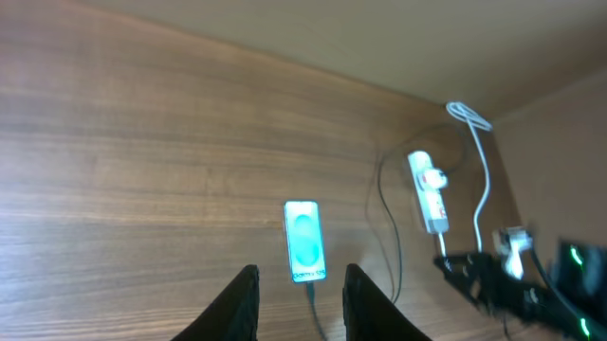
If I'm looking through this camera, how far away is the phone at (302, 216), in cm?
57.6
